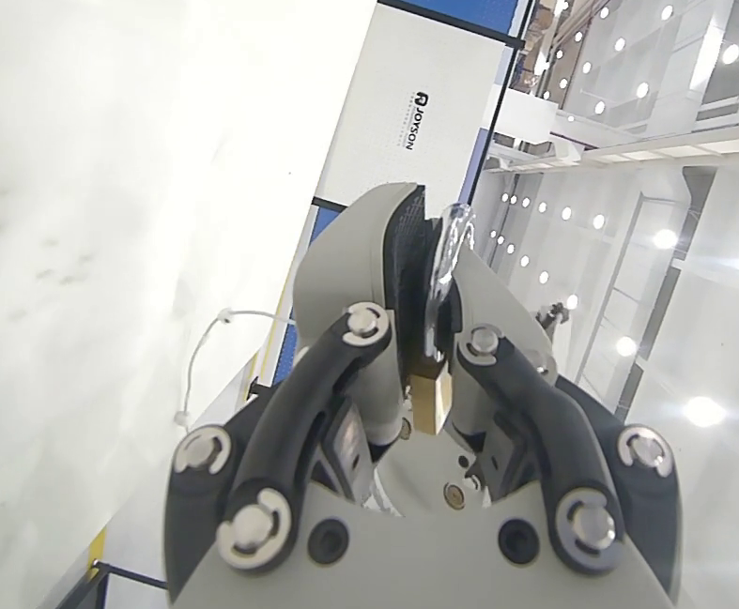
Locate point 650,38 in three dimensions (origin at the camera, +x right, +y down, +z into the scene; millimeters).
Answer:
(3920, -3703, 5290)

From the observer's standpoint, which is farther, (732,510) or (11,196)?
(732,510)

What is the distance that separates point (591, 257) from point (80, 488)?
732.4cm

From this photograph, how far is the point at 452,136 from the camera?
2947 mm

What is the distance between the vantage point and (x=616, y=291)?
6158mm

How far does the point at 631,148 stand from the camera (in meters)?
5.570

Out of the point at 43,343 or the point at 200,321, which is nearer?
the point at 43,343

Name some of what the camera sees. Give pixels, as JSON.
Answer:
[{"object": "silver shackle", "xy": [446, 258]}]

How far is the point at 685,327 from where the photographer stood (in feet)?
17.068

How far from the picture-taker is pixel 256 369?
3.600 metres

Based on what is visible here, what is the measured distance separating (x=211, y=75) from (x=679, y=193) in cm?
653.5

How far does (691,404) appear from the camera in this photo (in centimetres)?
509.9

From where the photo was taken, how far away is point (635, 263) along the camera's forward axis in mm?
5853

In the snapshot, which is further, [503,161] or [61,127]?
[503,161]

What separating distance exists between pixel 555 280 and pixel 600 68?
11.540 feet

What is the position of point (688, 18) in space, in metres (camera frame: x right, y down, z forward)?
(4.029, -3.588, 4.631)

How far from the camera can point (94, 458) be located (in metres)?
0.325

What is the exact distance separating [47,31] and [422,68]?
123.36 inches
